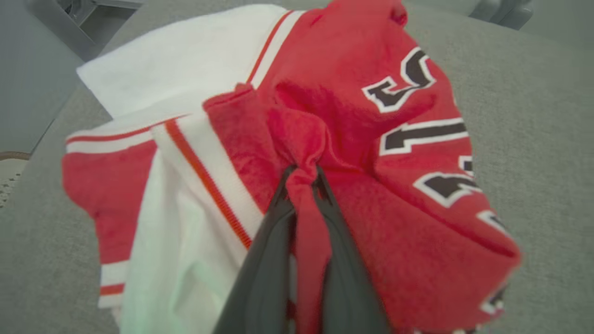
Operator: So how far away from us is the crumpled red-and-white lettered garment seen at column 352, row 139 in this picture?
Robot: Judging by eye, the crumpled red-and-white lettered garment seen at column 352, row 139 is 10cm from the camera.
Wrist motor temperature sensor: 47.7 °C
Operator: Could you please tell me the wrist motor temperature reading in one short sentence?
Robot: The wrist motor temperature is 47.7 °C.
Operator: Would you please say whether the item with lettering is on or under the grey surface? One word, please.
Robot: On
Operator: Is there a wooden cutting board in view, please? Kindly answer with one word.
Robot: No
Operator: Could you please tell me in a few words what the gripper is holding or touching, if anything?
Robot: Red fabric
